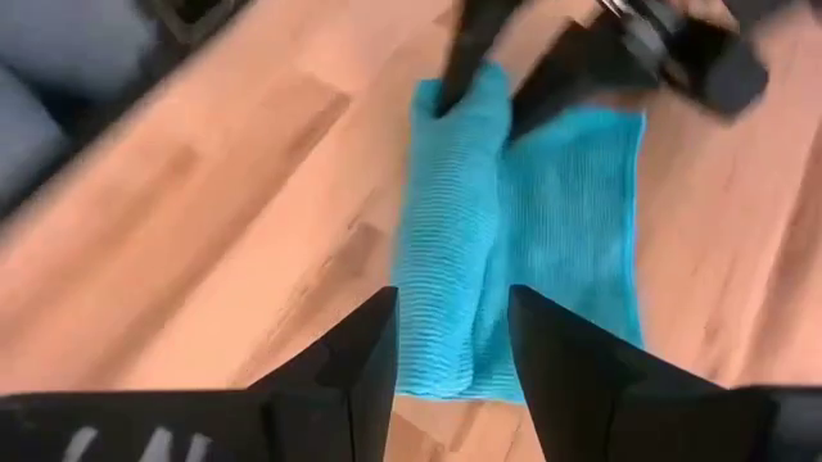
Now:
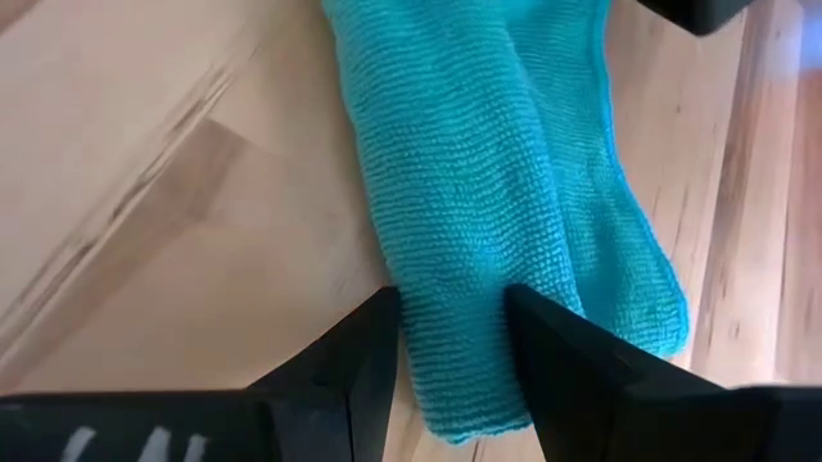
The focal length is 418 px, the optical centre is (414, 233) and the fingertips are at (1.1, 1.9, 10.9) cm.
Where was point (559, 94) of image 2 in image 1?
[585, 201]
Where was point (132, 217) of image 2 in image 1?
[325, 275]
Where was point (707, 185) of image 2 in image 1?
[761, 251]
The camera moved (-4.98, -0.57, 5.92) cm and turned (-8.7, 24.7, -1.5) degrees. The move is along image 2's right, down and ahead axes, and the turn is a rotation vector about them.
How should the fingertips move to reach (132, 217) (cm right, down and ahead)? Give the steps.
Same point in image 1: (325, 275)
Lens distortion: small, but the point shifts too little to triangulate reliably
Estimated depth ≈ 9.5 cm
Right of the camera = (x - centre x) · depth / focal length = (132 - 414) · 9.5 / 418 = -6.4 cm
Down from the camera = (y - centre y) · depth / focal length = (217 - 233) · 9.5 / 418 = -0.4 cm
From the fingertips = (right, down, depth) - fingertips = (-6.4, -0.4, 9.5) - (1.1, 1.9, 10.9) = (-7.5, -2.3, -1.4) cm
Would closing now pinch that exact spot? no
